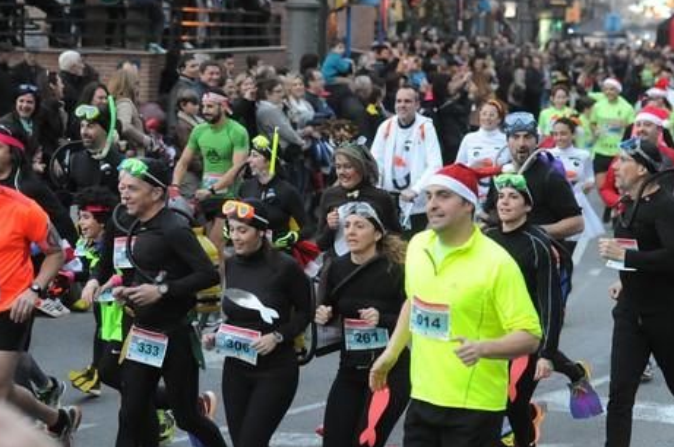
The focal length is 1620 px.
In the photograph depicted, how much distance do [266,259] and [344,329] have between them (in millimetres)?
491

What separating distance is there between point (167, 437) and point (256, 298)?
2.09 meters

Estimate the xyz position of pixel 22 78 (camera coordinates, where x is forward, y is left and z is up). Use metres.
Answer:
(17.36, 3.34, 1.54)

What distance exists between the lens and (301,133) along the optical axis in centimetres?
1774

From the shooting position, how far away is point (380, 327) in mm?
7566

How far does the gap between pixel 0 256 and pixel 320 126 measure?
10.3m

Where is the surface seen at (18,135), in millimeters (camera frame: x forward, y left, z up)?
(13464, 2625, 729)

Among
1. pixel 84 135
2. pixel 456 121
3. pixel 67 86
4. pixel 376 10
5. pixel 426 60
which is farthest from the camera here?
pixel 376 10

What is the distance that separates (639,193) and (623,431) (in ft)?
3.94

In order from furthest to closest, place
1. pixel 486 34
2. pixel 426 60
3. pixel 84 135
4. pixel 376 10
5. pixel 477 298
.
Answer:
pixel 486 34 → pixel 376 10 → pixel 426 60 → pixel 84 135 → pixel 477 298

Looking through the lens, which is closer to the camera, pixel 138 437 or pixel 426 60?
pixel 138 437

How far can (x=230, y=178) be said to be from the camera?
14025 millimetres

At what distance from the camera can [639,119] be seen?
42.2 feet

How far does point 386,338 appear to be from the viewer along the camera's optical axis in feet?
24.9

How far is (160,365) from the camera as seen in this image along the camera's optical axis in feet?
25.3

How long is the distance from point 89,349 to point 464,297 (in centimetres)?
637

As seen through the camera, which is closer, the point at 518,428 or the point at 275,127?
the point at 518,428

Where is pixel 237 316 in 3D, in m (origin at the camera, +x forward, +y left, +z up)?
(7.48, 0.46, -0.43)

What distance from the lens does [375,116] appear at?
19219 mm

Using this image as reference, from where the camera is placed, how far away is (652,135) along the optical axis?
1261 centimetres

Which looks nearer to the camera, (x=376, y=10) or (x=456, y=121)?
(x=456, y=121)

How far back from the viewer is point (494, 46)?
48409mm

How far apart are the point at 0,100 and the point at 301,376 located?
6971 mm
